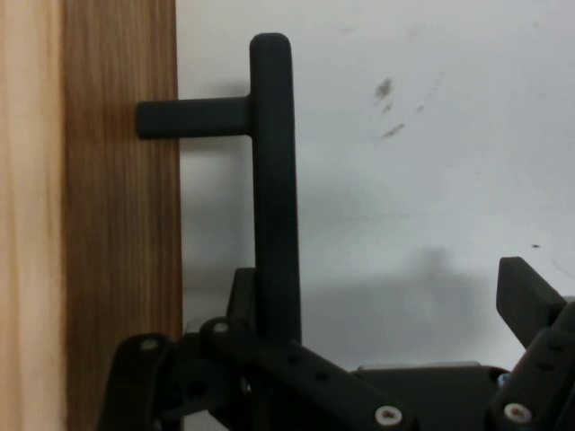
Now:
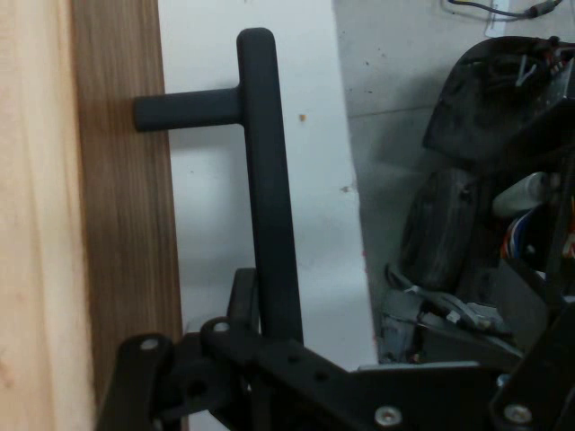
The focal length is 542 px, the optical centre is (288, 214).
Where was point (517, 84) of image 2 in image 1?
out of view
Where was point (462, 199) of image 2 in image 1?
out of view
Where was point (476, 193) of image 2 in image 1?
out of view
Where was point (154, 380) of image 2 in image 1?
on the gripper
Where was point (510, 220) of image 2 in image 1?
out of view
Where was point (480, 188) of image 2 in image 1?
out of view
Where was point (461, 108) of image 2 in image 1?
out of view
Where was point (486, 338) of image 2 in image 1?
out of view
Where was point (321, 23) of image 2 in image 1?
out of view
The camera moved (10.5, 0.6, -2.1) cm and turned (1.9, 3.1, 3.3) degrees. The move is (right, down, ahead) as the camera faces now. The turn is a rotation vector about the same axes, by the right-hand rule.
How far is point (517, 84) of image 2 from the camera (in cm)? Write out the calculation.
In image 1: out of view, so can't triangulate
Depth ≈ 61.3 cm
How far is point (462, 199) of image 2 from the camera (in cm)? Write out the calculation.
In image 1: out of view, so can't triangulate
Depth ≈ 60.9 cm
